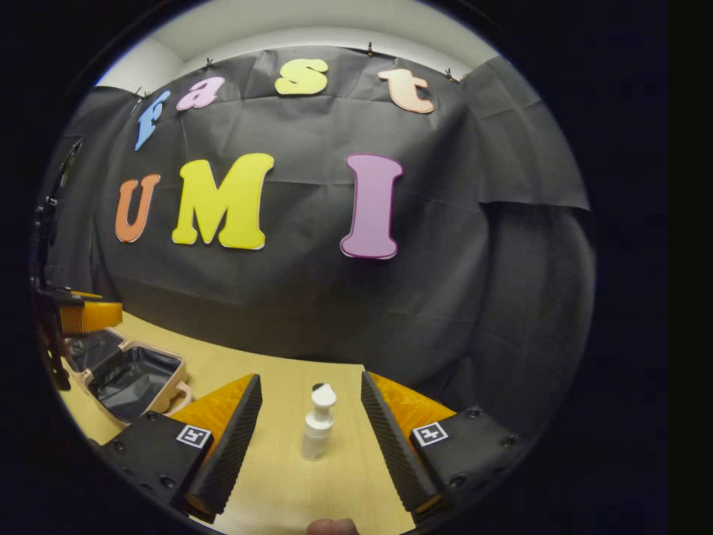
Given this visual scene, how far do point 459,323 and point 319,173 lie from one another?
734 millimetres

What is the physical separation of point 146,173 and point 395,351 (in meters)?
1.198

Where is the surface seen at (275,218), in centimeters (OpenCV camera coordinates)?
(-22.8, -16.9, 67.2)

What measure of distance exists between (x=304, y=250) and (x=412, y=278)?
341mm

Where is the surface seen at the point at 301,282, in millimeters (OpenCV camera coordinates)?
(-158, 49, 697)

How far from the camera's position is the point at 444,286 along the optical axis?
0.776 metres

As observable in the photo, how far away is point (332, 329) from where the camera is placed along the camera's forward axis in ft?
2.418

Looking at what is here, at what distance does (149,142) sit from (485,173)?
4.342 feet

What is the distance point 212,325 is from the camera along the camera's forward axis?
2.274 ft

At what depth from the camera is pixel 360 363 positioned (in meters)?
0.768

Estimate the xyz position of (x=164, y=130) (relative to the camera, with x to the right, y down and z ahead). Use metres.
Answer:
(-0.705, -0.670, 0.592)

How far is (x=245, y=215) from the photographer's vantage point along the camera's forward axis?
2.182 ft

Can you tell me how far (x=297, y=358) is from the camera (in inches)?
29.22

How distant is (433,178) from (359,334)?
0.622 metres

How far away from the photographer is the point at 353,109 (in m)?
0.663

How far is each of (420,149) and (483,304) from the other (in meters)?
0.642

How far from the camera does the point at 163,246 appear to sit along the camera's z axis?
2.125 feet

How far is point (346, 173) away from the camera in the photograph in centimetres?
67.8
